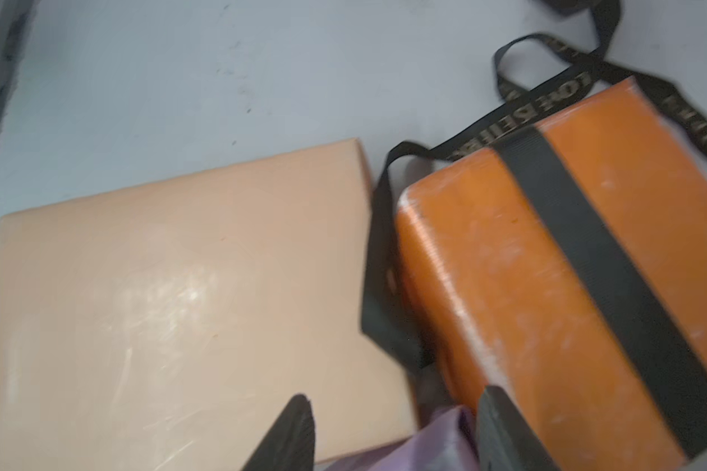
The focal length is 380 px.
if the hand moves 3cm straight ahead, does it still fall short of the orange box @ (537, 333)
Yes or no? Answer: yes
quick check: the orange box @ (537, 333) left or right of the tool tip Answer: I'm going with right.
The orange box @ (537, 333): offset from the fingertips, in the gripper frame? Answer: Move 6.6cm to the right, 2.2cm down and 4.5cm forward.
